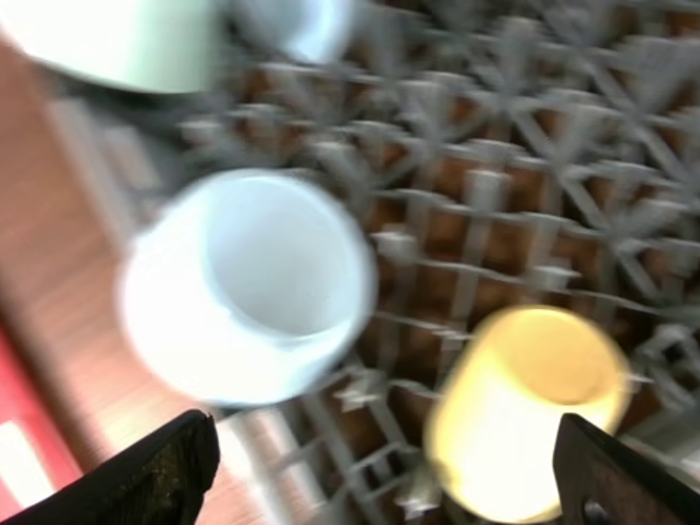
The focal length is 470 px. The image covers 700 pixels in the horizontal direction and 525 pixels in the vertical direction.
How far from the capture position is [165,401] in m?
0.338

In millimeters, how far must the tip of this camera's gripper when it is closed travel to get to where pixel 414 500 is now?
155

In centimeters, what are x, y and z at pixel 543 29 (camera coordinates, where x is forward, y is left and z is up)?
(29.3, -12.4, 14.9)

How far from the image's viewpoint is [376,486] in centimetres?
29.0

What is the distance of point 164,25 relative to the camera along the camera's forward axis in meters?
0.250

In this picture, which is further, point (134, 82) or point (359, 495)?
point (359, 495)

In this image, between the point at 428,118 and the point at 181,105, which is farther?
the point at 181,105

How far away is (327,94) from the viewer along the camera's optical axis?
315 millimetres

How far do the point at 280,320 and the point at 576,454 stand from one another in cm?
14.1

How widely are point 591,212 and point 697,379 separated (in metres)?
0.113

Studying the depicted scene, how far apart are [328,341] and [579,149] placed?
0.195 m

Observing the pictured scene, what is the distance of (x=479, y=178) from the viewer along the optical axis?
0.717 ft

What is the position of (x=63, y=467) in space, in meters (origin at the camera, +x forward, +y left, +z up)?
(0.348, 0.203, -0.146)

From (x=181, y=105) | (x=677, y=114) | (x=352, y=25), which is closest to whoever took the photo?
(x=352, y=25)

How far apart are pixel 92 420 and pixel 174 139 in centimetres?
21.0

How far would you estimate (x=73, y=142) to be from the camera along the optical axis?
0.256 m

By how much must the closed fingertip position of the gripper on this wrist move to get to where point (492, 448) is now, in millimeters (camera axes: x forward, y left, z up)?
(94, -52, -41)

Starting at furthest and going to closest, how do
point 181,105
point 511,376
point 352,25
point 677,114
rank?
1. point 181,105
2. point 677,114
3. point 352,25
4. point 511,376

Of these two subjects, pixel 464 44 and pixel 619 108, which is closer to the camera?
pixel 619 108

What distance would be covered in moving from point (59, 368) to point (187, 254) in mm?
236

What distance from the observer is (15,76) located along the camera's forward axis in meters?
0.403

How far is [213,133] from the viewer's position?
0.255 meters

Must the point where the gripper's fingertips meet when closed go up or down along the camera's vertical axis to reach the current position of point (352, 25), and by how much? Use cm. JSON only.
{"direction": "up", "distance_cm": 15.4}

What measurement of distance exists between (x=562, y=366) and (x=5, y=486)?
39.8 cm

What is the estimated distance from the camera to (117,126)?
0.941ft

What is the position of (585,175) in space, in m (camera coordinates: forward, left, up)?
(0.281, -0.145, 0.053)

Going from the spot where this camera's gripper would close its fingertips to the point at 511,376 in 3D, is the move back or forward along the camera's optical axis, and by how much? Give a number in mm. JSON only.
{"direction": "forward", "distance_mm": 82}
